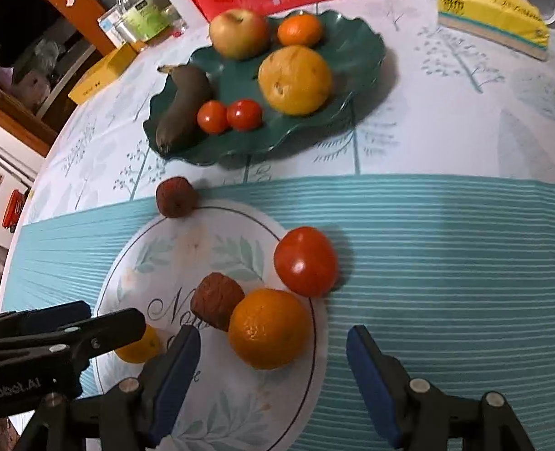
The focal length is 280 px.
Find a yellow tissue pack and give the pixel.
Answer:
[495, 16]

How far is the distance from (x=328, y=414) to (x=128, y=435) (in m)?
0.106

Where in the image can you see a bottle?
(135,11)

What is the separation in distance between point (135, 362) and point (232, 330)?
8.5 cm

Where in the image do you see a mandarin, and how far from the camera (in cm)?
(269,328), 11.6 cm

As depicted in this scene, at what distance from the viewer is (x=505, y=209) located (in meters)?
0.129

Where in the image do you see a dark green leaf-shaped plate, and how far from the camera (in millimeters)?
[363, 52], 203 millimeters

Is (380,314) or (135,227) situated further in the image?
(135,227)

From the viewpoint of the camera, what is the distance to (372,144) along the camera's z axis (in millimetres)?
179

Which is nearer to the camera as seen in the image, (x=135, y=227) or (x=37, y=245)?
(x=135, y=227)

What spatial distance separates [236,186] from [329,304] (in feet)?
0.358

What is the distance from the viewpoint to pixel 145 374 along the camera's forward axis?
7.7 cm

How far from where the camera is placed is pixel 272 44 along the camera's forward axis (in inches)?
10.59

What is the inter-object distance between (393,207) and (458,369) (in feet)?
0.324

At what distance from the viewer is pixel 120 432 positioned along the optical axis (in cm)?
4.8

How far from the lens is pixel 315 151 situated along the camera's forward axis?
0.192 metres

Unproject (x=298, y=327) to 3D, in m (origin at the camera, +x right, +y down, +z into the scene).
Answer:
(0.010, 0.046, 0.120)

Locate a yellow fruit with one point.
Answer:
[137,345]

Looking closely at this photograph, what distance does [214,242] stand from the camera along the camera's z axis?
0.188 meters

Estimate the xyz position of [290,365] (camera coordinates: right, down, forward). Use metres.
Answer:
(0.007, 0.075, 0.136)

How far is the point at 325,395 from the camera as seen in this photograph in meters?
0.123

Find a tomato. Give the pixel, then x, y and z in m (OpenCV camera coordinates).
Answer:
(305, 260), at (0.014, 0.017, 0.132)

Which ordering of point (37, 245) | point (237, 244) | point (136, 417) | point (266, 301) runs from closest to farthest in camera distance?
1. point (136, 417)
2. point (266, 301)
3. point (237, 244)
4. point (37, 245)
